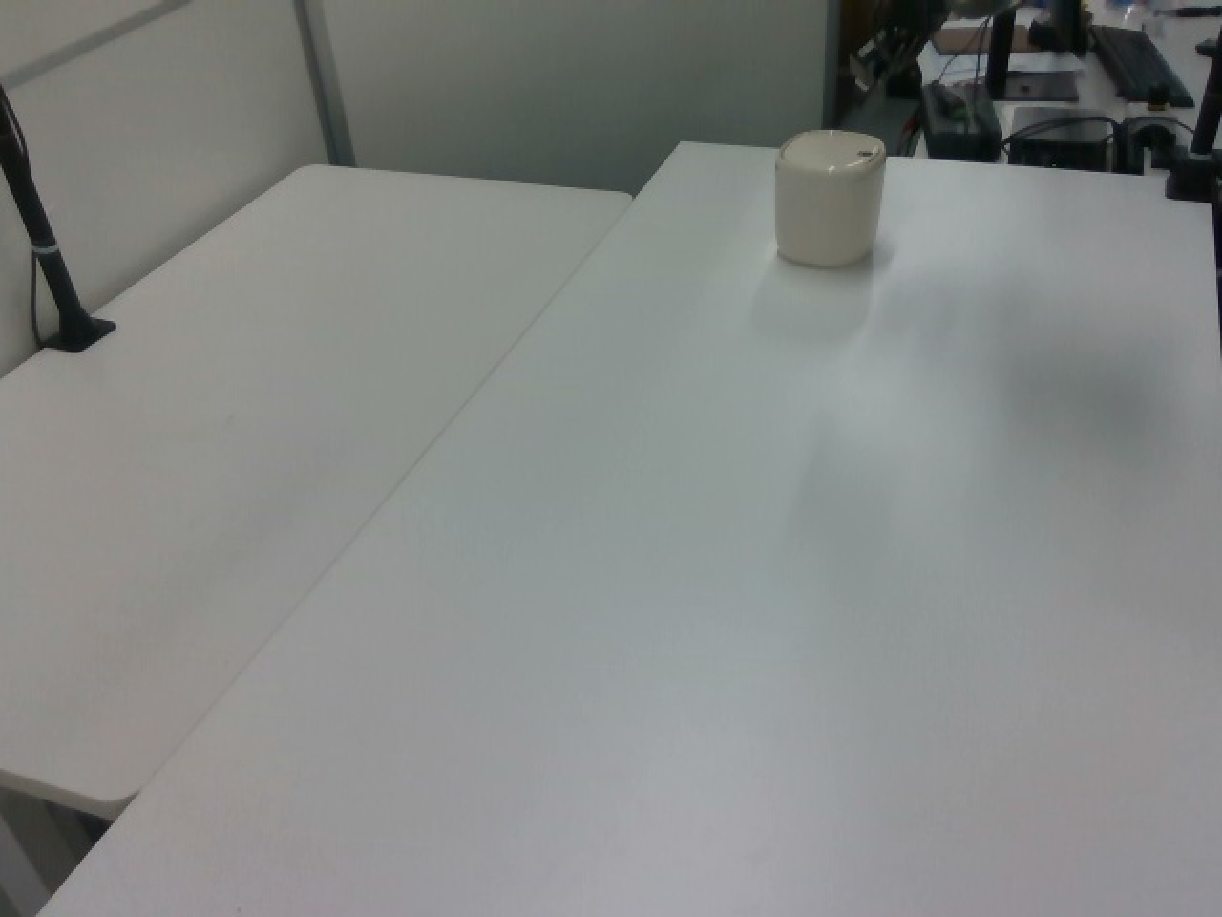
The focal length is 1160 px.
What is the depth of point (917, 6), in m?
1.221
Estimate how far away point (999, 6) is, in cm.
105.9
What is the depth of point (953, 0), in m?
1.075
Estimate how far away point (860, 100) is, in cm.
135.8
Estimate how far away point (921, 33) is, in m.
1.247
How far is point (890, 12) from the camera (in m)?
1.244
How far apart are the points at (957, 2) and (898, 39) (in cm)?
20.5
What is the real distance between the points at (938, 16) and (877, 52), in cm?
7.9
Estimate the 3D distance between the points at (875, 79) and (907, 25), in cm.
9.0
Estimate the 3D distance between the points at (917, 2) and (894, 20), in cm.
3.2
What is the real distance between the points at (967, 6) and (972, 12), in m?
0.009
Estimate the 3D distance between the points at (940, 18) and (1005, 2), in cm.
19.3
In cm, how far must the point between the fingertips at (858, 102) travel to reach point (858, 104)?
1.6
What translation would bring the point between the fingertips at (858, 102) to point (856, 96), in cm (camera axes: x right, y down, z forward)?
-0.6, -0.1, -1.7
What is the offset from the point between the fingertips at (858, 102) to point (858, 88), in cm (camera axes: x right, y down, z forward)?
-0.6, -0.7, -2.7
